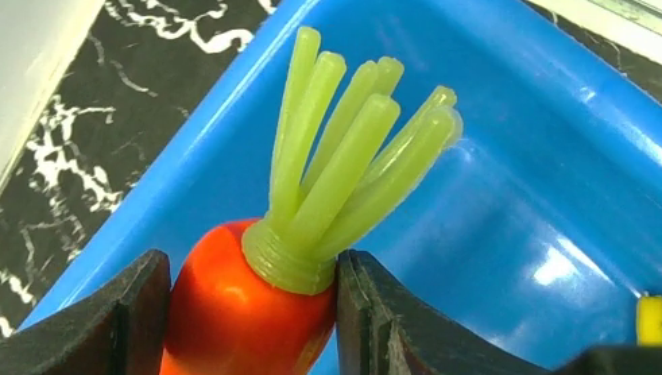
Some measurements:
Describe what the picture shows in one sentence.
A dark gripper has a toy carrot with green stems between its fingers, above a blue bin on a black surface with white marbling.
How far does the camera sit from the surface at (525, 188)? I need it in mm. A rough figure will do. Reply in plain English.
Somewhere near 278 millimeters.
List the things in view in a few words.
Toy carrot, gripper fingers, blue bin, black marbled surface, yellow object
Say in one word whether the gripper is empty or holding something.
Holding
Is the surface at (39, 97) farther from the camera than the surface at (286, 2), or is it the other way around? Reply in plain English.
I'd go with the surface at (39, 97).
What's the camera depth reading for the carrot at (233, 336)? I need it in mm. A rough figure will do. Reply in plain English.
About 129 millimeters from the camera.
